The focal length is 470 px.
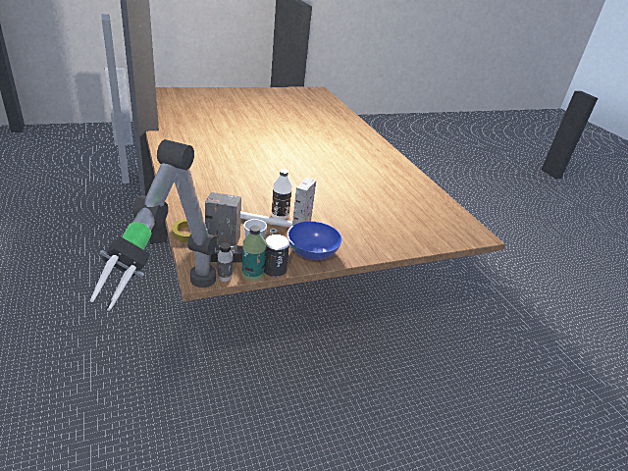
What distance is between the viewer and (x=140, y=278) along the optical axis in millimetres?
2314

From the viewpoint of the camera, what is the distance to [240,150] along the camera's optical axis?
213.5 cm

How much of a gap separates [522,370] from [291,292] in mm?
1110

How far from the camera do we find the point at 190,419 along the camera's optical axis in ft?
5.650

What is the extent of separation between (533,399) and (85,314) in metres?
1.949

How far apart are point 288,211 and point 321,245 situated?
0.664 feet

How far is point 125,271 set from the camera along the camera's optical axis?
3.327 ft

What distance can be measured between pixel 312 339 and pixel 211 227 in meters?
0.851

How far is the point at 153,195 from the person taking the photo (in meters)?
1.079

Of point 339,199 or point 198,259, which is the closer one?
point 198,259

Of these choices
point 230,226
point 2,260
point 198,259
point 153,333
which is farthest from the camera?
point 2,260

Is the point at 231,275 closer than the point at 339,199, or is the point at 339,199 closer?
the point at 231,275

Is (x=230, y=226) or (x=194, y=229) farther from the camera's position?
(x=230, y=226)

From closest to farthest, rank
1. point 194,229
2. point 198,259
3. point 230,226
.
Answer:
point 194,229 < point 198,259 < point 230,226

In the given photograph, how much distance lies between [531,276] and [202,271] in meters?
2.072

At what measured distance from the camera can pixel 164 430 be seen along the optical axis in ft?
5.499

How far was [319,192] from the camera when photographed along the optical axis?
1897mm

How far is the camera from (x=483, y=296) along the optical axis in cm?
249.9

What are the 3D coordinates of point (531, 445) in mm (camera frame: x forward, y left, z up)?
(1793, -823, -797)

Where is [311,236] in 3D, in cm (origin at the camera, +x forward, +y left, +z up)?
(160.7, 0.8, -0.5)

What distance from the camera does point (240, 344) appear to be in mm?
2039

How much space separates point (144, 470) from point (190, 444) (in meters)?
0.162

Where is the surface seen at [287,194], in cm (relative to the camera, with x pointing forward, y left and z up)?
(164.8, 9.4, 14.2)
